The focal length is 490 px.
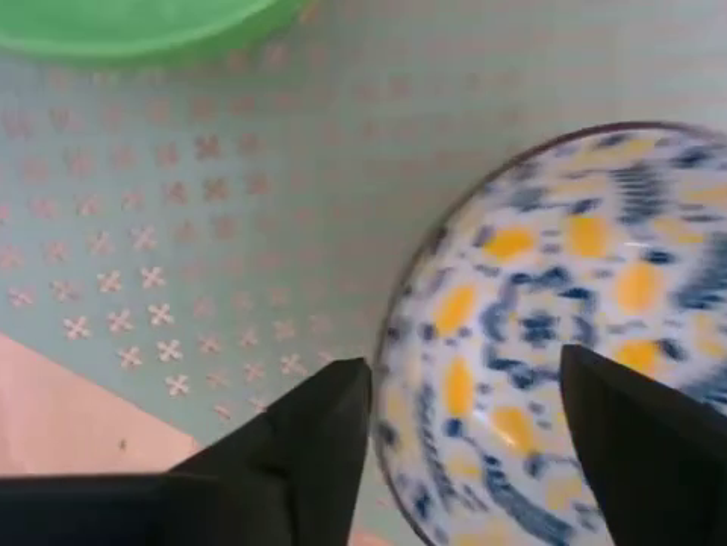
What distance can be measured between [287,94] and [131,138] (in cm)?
6.5

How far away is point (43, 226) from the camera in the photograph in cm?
20.8

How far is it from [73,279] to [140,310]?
28 millimetres

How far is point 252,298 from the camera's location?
0.22m

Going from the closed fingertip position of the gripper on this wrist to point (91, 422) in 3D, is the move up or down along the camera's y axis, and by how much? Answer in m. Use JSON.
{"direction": "down", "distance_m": 0.044}

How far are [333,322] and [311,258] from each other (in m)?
0.03

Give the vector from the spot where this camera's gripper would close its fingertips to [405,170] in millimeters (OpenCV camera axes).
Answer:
(-3, -66, 114)

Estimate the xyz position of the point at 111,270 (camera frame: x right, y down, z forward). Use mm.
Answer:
(-103, -1, 213)

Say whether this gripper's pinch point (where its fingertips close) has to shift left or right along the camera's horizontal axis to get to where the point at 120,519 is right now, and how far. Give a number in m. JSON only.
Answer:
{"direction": "left", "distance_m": 0.040}

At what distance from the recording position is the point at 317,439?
0.07 metres

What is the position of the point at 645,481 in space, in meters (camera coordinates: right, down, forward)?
(0.042, 0.031, 0.068)

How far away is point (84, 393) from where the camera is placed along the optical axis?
0.722 ft

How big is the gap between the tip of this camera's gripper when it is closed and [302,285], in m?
0.13

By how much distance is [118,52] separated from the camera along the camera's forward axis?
13.0cm

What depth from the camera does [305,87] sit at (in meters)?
0.21

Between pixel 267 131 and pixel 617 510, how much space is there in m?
0.19

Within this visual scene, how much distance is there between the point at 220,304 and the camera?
0.22 metres

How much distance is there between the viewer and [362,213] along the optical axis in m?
0.22

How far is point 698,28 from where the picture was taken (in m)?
0.24

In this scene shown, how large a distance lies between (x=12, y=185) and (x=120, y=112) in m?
0.05

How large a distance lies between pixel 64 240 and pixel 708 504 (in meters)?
0.23

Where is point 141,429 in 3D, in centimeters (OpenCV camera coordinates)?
(-9.7, 6.9, 22.5)
